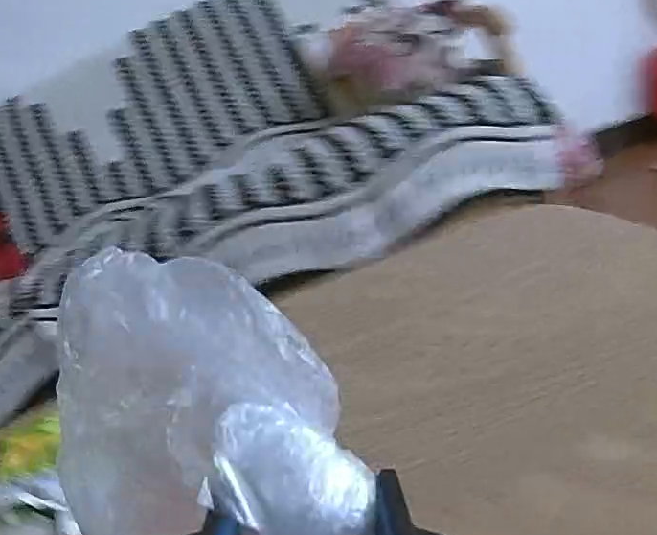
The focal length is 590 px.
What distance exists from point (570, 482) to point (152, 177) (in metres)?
1.39

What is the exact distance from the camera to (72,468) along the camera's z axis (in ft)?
0.48

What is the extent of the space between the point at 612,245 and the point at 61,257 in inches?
42.92

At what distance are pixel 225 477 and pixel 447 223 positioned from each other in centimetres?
101.4

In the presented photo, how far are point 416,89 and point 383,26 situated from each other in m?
0.18

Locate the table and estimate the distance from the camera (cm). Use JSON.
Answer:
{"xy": [590, 410], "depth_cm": 30.6}

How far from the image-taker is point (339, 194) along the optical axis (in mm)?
1048

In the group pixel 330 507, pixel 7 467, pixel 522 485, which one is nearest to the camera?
pixel 330 507

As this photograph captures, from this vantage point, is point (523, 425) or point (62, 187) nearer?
point (523, 425)

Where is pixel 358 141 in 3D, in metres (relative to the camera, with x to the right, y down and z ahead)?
(0.057, -0.238, 1.094)

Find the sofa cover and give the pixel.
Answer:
[210,173]

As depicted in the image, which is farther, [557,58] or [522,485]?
[557,58]

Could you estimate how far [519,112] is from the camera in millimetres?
1093

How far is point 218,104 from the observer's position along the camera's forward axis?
1.50m

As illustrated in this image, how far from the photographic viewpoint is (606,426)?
29.1 centimetres

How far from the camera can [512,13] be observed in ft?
5.94

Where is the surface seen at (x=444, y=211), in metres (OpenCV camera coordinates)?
(0.216, -0.107, 1.082)

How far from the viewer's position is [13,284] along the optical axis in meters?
1.12

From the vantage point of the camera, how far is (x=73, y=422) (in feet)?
0.48
